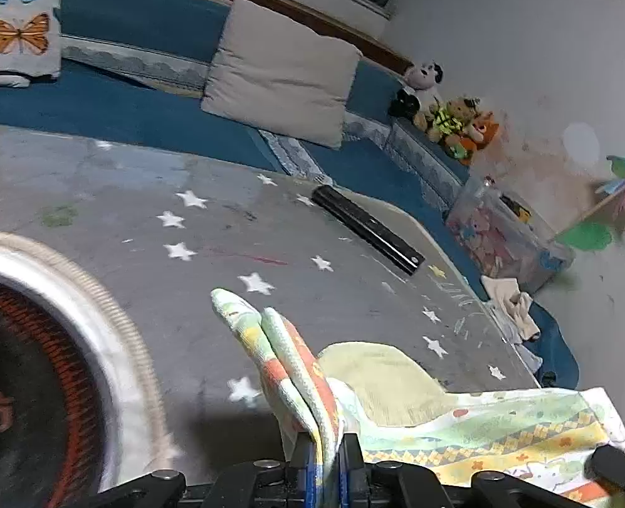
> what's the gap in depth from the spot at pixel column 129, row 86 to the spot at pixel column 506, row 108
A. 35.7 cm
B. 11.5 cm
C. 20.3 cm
A
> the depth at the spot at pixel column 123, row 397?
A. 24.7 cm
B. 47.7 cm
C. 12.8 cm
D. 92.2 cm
A
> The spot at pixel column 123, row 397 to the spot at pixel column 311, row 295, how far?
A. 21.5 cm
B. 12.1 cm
A
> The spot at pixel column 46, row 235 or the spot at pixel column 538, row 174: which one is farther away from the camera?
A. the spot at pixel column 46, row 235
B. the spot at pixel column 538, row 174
B
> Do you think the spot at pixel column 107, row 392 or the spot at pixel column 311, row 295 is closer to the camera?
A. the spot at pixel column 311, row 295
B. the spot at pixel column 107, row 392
B
